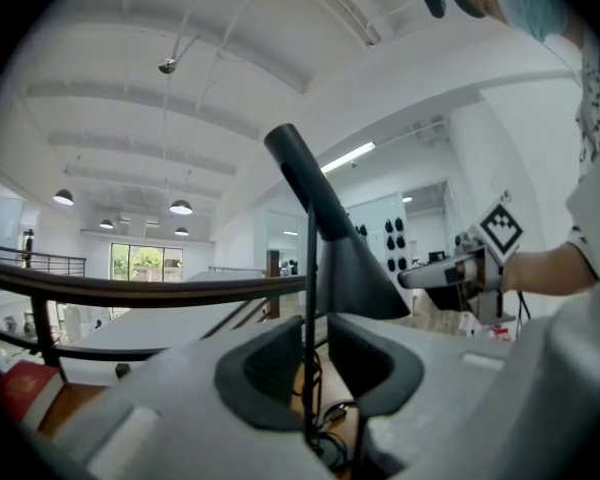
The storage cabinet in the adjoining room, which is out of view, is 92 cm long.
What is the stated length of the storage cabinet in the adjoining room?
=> The storage cabinet is stated to be 92 cm long.
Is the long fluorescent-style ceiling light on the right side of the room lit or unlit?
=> Lit
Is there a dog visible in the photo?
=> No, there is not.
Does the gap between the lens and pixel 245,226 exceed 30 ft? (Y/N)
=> N
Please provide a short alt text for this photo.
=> A fisheye view shows a dark, flared tool in front of a gripper's jaws inside a bright white room with railings and pendant lamps.
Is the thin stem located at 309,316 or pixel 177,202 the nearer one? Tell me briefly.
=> That's the thin stem located at 309,316.
